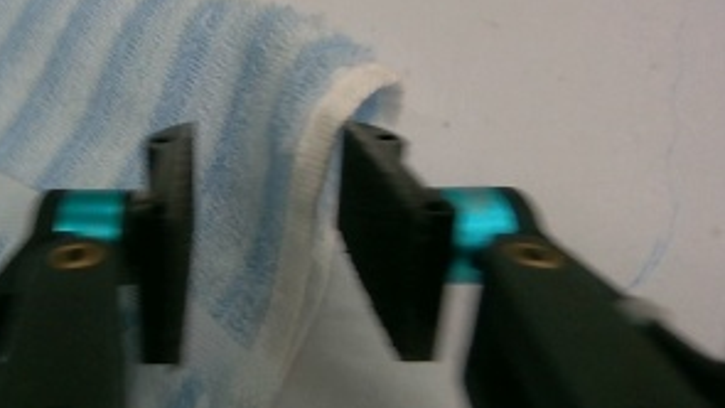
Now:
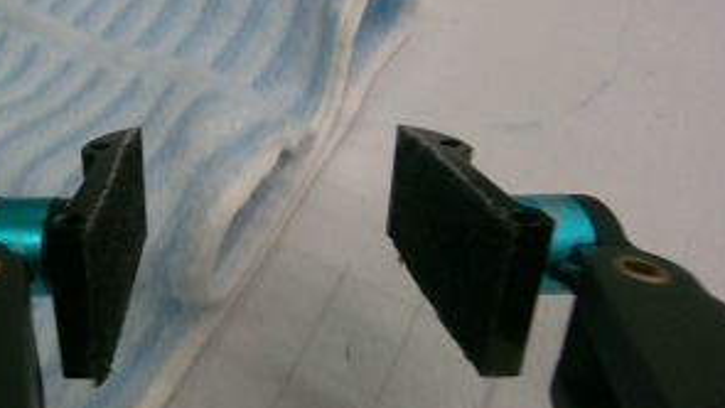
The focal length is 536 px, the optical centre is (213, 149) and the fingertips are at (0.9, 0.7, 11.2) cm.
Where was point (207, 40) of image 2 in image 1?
[98, 153]
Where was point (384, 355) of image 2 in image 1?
out of view
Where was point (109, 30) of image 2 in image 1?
out of view
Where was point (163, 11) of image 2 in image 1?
[32, 95]
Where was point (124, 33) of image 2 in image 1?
out of view
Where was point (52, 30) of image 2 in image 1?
out of view
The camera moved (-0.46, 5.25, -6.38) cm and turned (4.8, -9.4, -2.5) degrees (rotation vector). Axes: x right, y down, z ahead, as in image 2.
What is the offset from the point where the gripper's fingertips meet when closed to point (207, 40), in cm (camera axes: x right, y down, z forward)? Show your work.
In image 1: (98, 153)
Lens distortion: small
Without the rotation = (98, 153) rotated by (-4.8, 9.4, 2.5) degrees = (186, 195)
Parallax in y = 195 - 40 = 155 px
Pixels from centre = 195 - 149 = 46 px
Depth = (focal length * move down - pixels from centre * move ahead) / parallax = (536 * 5.25 - 46 * (-6.38)) / 155 = (2814 - (-293.48)) / 155 = 3107.48 / 155 = 20.0 cm
Right of the camera = (x - centre x) * depth / focal length = (207 - 213) * 20.0 / 536 = -0.2 cm
Down from the camera = (y - centre y) * depth / focal length = (40 - 149) * 20.0 / 536 = -4.1 cm
From the fingertips = (right, down, depth) - fingertips = (-0.2, -4.1, 20.0) - (0.9, 0.7, 11.2) = (-1.1, -4.8, 8.8) cm
Between the fingers? no
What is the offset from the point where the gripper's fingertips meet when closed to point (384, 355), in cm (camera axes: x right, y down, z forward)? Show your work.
In image 1: out of view, so can't triangulate
Estimated depth: about 12.3 cm
Right of the camera = (x - centre x) * depth / focal length = (384 - 213) * 12.3 / 536 = 3.9 cm
Down from the camera = (y - centre y) * depth / focal length = (355 - 149) * 12.3 / 536 = 4.7 cm
From the fingertips = (right, down, depth) - fingertips = (3.9, 4.7, 12.3) - (0.9, 0.7, 11.2) = (3.0, 4.0, 1.1) cm
Between the fingers? no
